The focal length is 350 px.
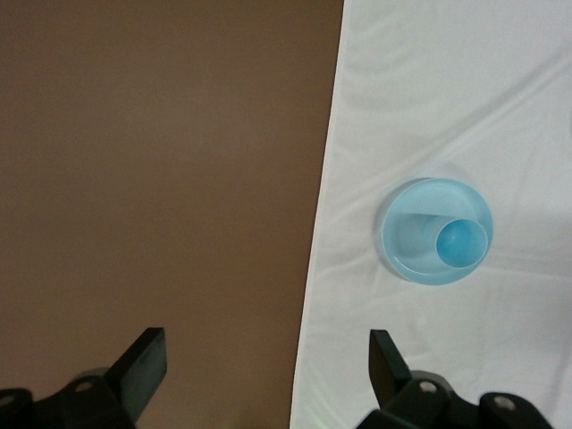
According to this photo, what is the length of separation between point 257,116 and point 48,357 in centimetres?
61.4

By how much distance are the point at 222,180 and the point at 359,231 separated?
0.824 ft

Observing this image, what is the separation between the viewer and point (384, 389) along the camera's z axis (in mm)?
127

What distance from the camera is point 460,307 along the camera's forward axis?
616 mm

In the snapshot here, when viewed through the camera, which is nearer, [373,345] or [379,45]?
[373,345]

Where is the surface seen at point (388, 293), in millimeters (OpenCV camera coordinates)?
(178, 134, 617)

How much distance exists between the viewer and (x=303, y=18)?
21.54 inches

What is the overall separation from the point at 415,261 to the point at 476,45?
36.2 cm

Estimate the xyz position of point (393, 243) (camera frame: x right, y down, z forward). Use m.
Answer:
(0.180, 0.043, 0.596)

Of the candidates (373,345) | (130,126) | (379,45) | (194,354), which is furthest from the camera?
(194,354)

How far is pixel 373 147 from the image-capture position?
575mm

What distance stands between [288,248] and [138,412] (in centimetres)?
49.0

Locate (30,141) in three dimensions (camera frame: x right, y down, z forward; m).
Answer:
(-0.451, -0.134, 0.600)

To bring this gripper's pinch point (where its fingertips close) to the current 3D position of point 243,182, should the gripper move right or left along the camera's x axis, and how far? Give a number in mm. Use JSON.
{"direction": "left", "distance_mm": 67}

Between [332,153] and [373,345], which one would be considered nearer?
[373,345]

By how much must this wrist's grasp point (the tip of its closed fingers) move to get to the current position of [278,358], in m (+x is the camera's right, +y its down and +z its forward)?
(-0.009, 0.202, 0.484)

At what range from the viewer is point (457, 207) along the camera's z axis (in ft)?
1.915

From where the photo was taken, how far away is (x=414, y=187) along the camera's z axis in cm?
58.0

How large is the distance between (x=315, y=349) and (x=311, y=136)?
387 mm

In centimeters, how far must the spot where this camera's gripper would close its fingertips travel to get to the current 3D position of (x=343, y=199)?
45.0

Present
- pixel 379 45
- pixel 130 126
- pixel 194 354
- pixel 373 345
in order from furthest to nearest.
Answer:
1. pixel 194 354
2. pixel 130 126
3. pixel 379 45
4. pixel 373 345

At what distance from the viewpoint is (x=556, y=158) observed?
0.567 m

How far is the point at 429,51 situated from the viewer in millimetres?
547

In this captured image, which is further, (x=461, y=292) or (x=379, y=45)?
(x=461, y=292)

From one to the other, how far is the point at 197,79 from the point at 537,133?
565 millimetres

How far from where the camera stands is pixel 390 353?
128 mm

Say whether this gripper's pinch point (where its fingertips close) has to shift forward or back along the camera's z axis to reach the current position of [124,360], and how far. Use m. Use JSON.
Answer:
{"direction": "back", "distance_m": 0.041}
